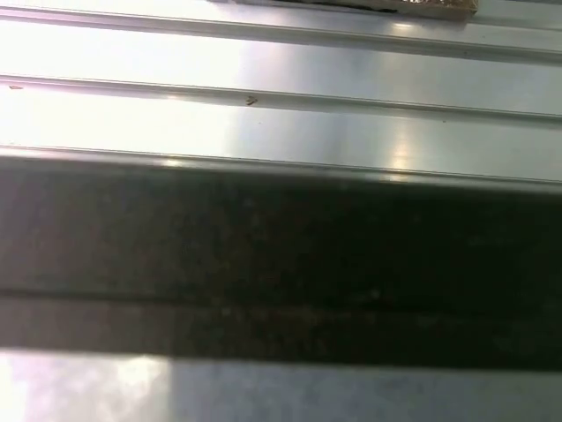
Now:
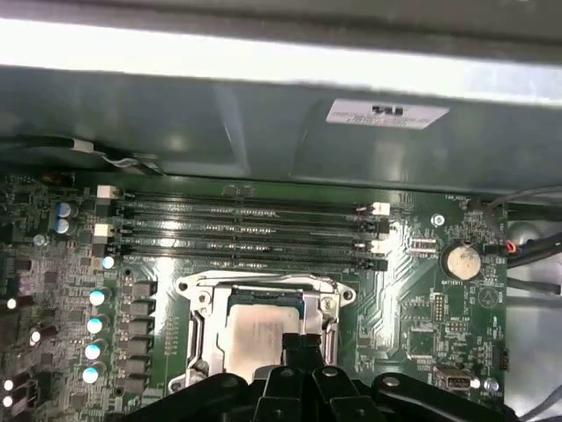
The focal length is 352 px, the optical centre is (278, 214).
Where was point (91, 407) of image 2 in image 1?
out of view
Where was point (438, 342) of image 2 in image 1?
out of view
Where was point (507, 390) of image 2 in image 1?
out of view
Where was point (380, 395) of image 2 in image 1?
on the gripper
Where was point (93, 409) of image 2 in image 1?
out of view
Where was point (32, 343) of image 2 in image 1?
out of view
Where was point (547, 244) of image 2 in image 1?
out of view
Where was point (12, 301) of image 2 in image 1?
out of view
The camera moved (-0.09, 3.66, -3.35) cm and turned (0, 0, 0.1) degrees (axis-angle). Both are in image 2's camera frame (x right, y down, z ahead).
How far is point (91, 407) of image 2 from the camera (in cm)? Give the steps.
Same point in image 1: out of view, so can't triangulate
Depth by eye ≈ 19.2 cm
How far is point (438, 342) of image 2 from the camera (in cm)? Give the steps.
Same point in image 1: out of view, so can't triangulate
Depth by eye ≈ 20.3 cm
